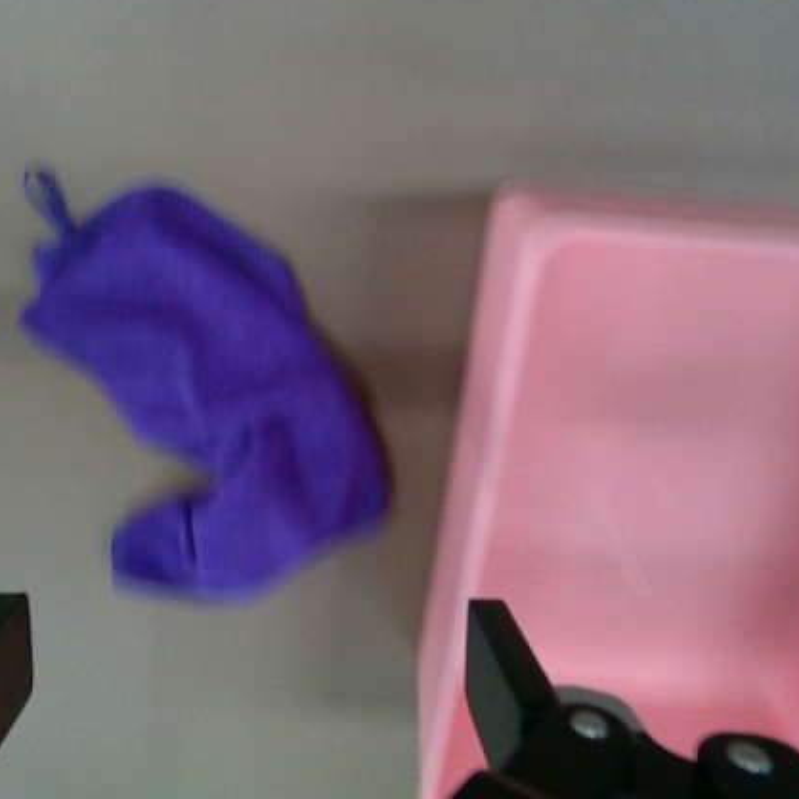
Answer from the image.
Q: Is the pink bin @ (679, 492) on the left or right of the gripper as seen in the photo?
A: right
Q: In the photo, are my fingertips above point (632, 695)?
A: yes
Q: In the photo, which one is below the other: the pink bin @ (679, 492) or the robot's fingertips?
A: the robot's fingertips
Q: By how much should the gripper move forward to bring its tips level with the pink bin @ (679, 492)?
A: 22.1 centimetres
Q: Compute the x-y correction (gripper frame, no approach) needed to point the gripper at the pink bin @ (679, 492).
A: right 21.2 centimetres and down 4.5 centimetres
